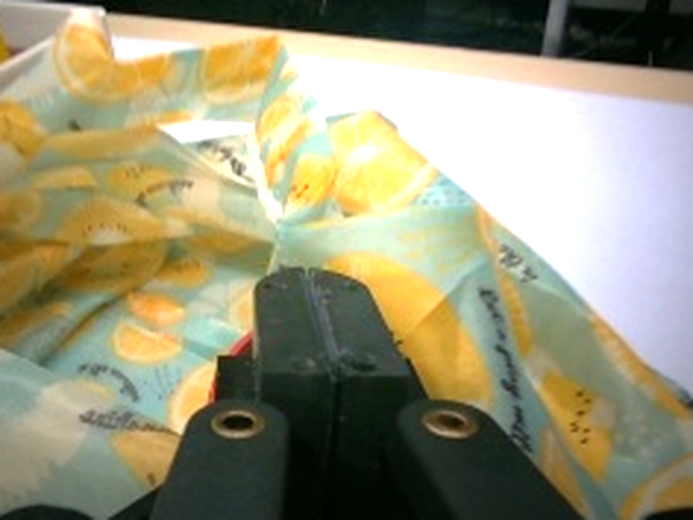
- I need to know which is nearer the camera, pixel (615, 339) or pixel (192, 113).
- pixel (615, 339)
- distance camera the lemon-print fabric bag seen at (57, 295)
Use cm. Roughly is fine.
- 26 cm
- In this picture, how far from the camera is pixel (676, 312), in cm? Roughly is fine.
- 27 cm
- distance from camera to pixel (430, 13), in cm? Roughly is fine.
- 218 cm
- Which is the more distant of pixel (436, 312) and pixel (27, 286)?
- pixel (27, 286)
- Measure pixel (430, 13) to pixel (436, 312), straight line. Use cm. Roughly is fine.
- 224 cm
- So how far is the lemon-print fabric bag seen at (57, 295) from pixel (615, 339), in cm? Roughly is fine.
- 21 cm
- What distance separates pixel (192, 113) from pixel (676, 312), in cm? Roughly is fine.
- 20 cm
